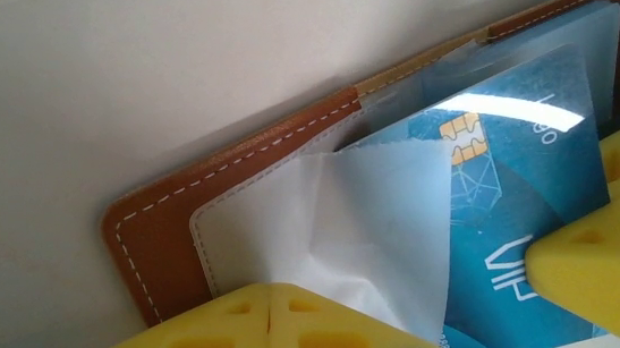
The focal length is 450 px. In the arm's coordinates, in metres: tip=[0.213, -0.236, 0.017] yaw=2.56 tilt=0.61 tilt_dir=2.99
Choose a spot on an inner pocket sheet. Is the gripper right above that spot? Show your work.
Inner pocket sheet: at (353, 210)
Where the gripper would land: (257, 295)
Offset right in the picture ≈ 0.019 m
Offset up in the picture ≈ 0.018 m
Picture right, in the arm's axes = (cos(yaw), sin(yaw)) = (cos(2.56), sin(2.56)) = (-0.836, 0.549)
Picture up, in the arm's axes = (-sin(yaw), cos(yaw)) = (-0.549, -0.836)
Move = offset right × picture right + offset up × picture up = 0.019 × (-0.836, 0.549) + 0.018 × (-0.549, -0.836) = (-0.026, -0.005) m
New position = tip + move = (0.213, -0.236) + (-0.026, -0.005) = (0.187, -0.241) m
Length of the move = √((-0.026)² + (-0.005)²) = 0.026 m
Lined up (within 0.02 m)? 0.026 ≥ 0.02, so no
